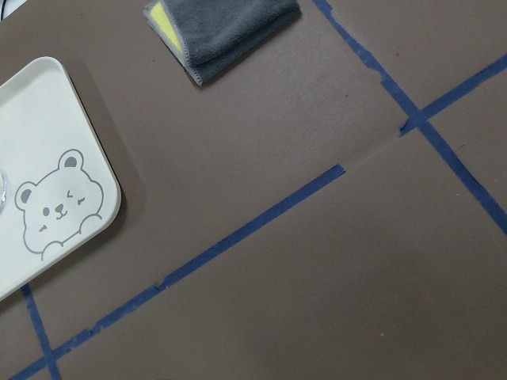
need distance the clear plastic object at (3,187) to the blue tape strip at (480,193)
I'd say 46.4cm.
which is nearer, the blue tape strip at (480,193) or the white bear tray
Closer: the blue tape strip
